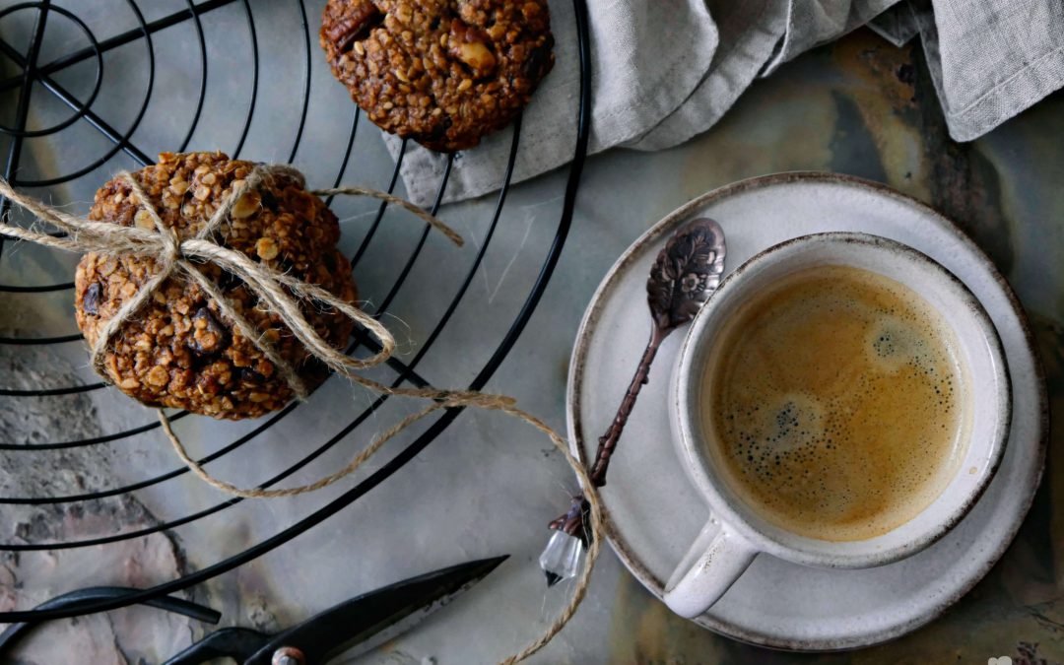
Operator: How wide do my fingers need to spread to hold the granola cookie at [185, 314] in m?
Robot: The granola cookie at [185, 314]: about 0.074 meters.
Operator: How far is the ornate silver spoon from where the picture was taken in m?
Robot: That's 0.395 meters.
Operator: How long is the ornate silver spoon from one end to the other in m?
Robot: I'd say 0.117 meters.
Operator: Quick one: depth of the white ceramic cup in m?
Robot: The depth is 0.350 meters.
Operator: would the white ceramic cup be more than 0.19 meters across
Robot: No.
